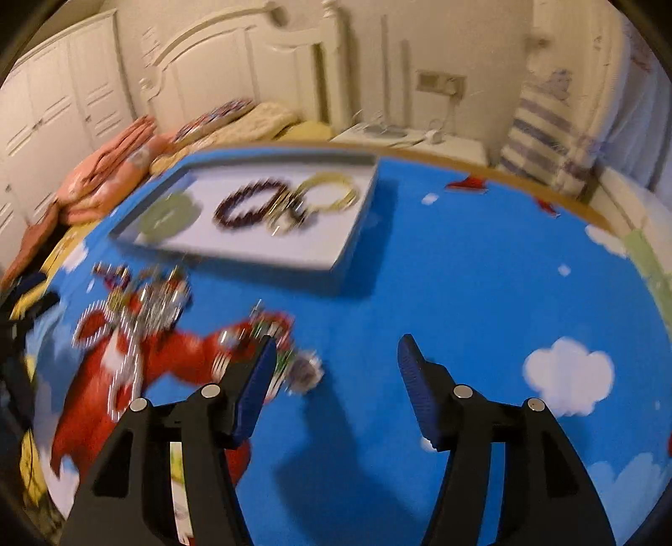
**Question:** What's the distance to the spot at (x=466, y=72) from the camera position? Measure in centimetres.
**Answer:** about 60.3 cm

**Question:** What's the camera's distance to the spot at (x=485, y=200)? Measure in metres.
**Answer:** about 0.236 m

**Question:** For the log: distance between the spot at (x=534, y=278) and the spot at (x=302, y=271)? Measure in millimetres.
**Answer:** about 183 mm

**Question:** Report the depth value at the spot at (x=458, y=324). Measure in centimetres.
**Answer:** about 15.1 cm

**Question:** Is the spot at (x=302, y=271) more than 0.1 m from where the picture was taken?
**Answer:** yes

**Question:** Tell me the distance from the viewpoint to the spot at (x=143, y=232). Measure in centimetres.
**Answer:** about 23.2 cm

